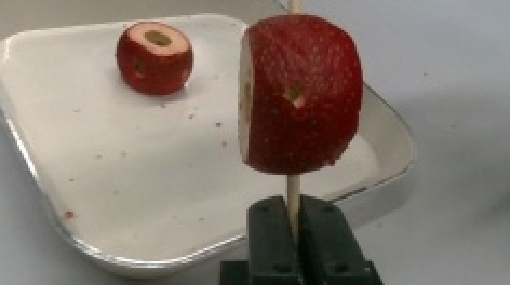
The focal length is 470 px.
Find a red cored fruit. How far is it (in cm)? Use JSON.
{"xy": [154, 55], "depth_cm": 18.3}
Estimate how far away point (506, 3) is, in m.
0.40
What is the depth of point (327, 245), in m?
0.08
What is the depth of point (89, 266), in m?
0.14
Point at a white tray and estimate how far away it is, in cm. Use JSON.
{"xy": [148, 184], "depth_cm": 16.7}
